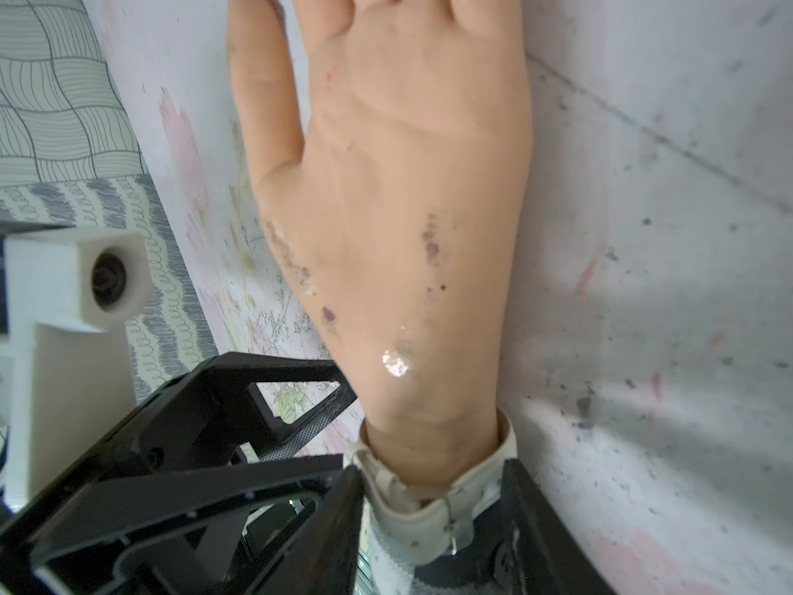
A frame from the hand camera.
Query: Guess how far the pale cream strap is from the lens.
Result: 9.0 centimetres
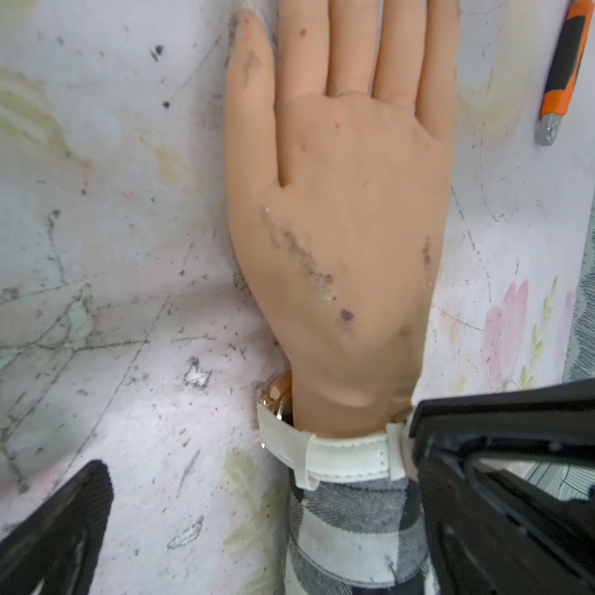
Query: Guess how far the watch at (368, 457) is from the lens.
Result: 11.7 centimetres
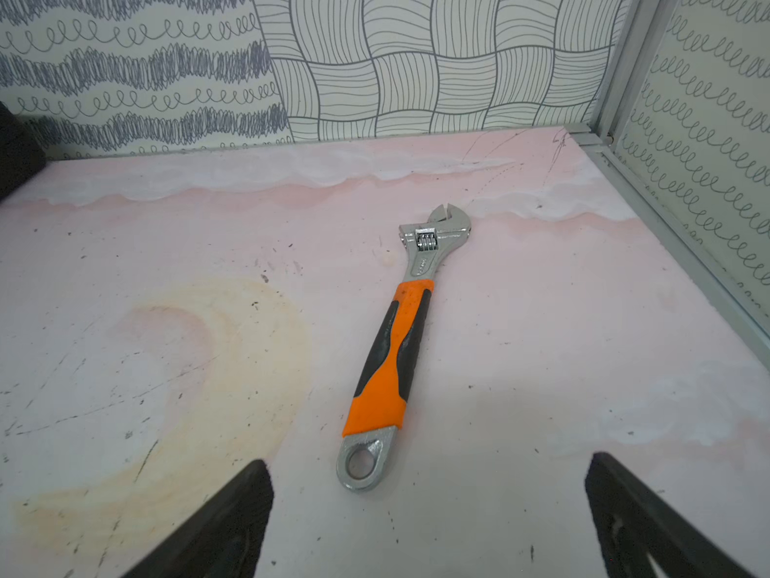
Query: Guess how far the orange-handled wrench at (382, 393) is from the lens.
Result: 17.0 centimetres
